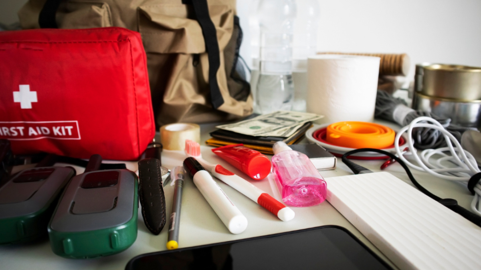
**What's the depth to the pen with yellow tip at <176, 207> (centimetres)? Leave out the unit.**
34.0

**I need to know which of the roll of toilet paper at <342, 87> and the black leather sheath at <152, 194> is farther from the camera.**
roll of toilet paper

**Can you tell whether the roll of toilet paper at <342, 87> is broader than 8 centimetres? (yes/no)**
Yes.

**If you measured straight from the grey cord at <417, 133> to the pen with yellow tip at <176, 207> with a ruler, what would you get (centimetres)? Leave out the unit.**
33.7

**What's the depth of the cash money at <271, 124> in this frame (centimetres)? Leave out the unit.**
55.1

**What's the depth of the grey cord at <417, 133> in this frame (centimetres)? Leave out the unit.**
49.6

